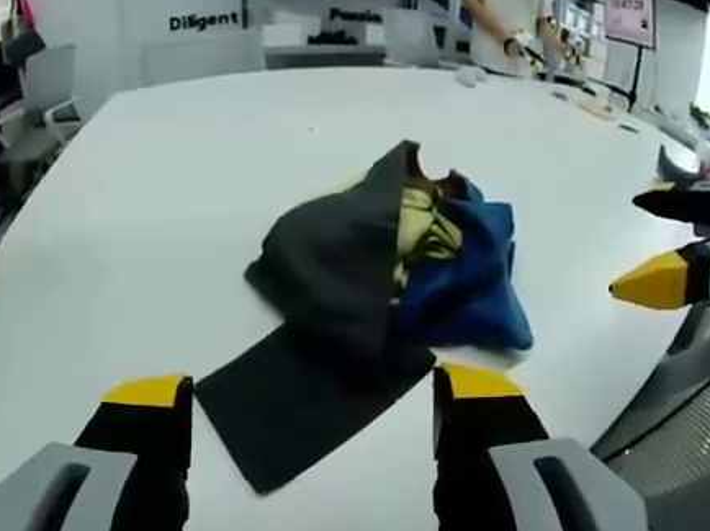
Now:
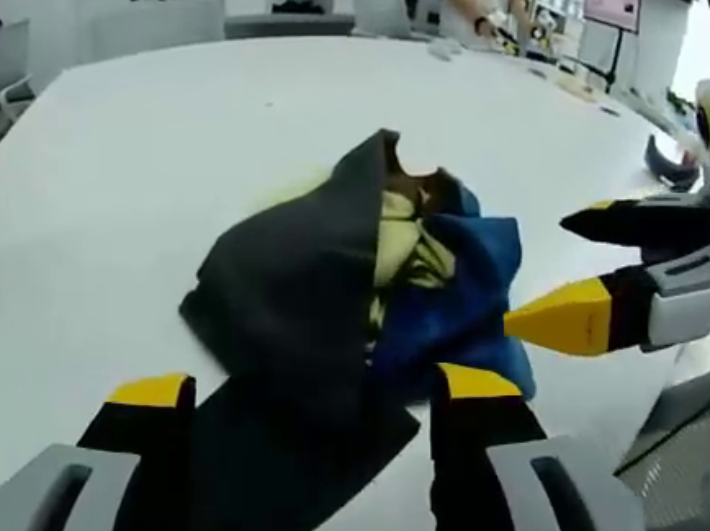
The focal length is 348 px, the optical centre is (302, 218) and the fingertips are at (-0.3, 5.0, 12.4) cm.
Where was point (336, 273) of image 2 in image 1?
[368, 245]
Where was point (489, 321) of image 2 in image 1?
[490, 280]
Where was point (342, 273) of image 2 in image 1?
[373, 245]
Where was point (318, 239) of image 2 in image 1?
[355, 218]
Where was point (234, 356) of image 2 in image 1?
[288, 306]
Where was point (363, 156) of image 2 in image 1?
[390, 161]
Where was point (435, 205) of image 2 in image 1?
[447, 194]
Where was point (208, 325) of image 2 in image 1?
[269, 283]
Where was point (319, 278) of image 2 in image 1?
[355, 249]
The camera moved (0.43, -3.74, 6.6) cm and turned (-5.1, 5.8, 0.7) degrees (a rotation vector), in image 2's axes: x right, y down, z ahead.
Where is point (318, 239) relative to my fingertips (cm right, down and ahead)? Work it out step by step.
Match in image 1: (355, 218)
Lens distortion: small
With the camera's turn undone = (355, 218) rotated by (5.1, -5.8, -0.7) degrees = (319, 187)
Disparity in y = 187 - 239 = -52 px
Pixels from centre = 187 - 218 = -31 px
Depth = (focal length · move down - pixels from centre · move ahead) / disparity = (348 · (-3.74) - (-31) · 6.6) / (-52) = (-1301.52 - (-204.6)) / (-52) = -1096.92 / (-52) = 21.1 cm
Right of the camera = (x - centre x) · depth / focal length = (318 - 302) · 21.1 / 348 = 1.0 cm
Down from the camera = (y - centre y) · depth / focal length = (239 - 218) · 21.1 / 348 = 1.3 cm
Offset = (right, down, depth) - fingertips = (1.0, 1.3, 21.1) - (-0.3, 5.0, 12.4) = (1.3, -3.7, 8.7) cm
If I closed now, would that point be between the fingertips? no
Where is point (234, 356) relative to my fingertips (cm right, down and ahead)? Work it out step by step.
Match in image 1: (288, 306)
Lens distortion: too large to triangulate
Depth by eye ≈ 18.1 cm
Right of the camera ≈ -3.8 cm
Down from the camera ≈ 7.7 cm
Offset = (right, down, depth) - fingertips = (-3.8, 7.7, 18.1) - (-0.3, 5.0, 12.4) = (-3.5, 2.7, 5.7) cm
If I closed now, would that point be between the fingertips? no
